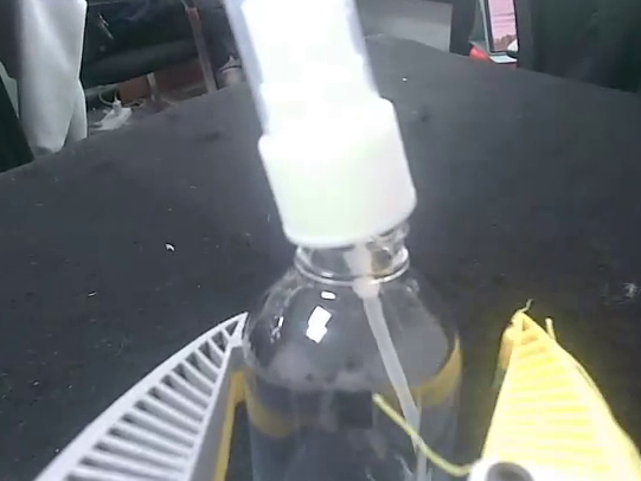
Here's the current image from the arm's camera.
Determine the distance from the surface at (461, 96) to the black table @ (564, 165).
~121mm
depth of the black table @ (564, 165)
~338mm
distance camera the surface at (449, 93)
~438mm
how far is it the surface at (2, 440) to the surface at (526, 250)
~240mm
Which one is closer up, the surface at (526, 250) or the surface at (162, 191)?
the surface at (526, 250)
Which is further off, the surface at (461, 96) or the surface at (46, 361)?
the surface at (461, 96)
